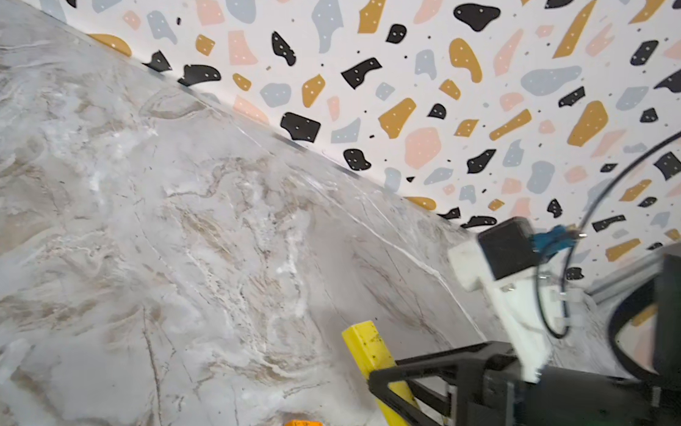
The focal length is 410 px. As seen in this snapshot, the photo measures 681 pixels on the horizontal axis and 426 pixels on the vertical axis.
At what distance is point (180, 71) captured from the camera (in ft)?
1.685

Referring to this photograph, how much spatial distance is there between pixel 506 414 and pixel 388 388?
3.24 inches

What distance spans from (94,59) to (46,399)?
0.351 m

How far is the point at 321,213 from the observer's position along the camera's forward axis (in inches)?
20.01

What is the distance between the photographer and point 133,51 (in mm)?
488

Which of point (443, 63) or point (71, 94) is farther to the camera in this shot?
point (443, 63)

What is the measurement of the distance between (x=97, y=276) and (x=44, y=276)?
0.037 metres

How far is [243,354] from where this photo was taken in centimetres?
31.8

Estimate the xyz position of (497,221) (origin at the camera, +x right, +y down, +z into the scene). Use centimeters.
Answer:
(24.2, 2.1, 76.2)

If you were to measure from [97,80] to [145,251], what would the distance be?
203mm

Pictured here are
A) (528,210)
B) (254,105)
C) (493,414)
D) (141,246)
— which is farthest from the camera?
(528,210)

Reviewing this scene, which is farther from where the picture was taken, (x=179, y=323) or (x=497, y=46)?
(x=497, y=46)

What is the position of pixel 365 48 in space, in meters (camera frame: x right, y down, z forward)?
(0.021, -0.176, 0.541)

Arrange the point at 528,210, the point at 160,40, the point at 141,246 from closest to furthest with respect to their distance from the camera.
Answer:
the point at 141,246 → the point at 160,40 → the point at 528,210

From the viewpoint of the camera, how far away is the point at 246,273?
14.71 inches

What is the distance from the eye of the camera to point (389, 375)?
1.006 feet

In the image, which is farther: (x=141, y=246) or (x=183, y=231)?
(x=183, y=231)

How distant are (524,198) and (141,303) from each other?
62.1cm

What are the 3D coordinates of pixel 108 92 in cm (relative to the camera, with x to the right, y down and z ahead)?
(-24.0, -11.8, 40.4)

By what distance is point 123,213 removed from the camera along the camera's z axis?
1.075 ft

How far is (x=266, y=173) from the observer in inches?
19.22

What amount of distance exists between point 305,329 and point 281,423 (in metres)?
0.093

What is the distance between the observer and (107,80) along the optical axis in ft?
1.363
